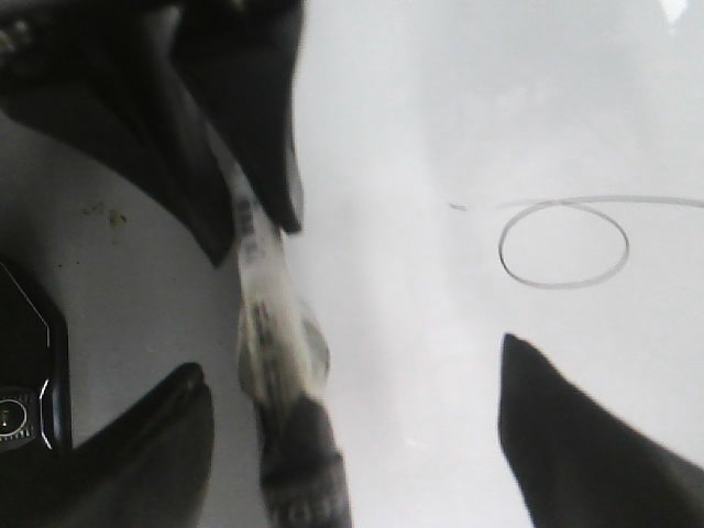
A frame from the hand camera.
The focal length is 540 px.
Input: checking depth order, pixel (384, 331) or pixel (23, 232) nearer the camera?
Output: Pixel (384, 331).
Input: Okay, pixel (80, 110) versus pixel (508, 290): which one's closer to the camera?
Output: Pixel (80, 110).
Input: Please estimate how far pixel (94, 31) lies from pixel (384, 331). Give it in millimeters.
Output: 286 mm.
Input: Compare the depth of pixel (517, 393) and pixel (387, 35); which is closer to the camera?
Output: Pixel (517, 393).
Input: Find the distance between pixel (94, 31) and the camera. Give it in millimeters.
Output: 107 mm.
Input: Estimate the real-world distance between pixel (517, 393) and pixel (508, 290). Give it in millimeters.
Output: 223 mm.
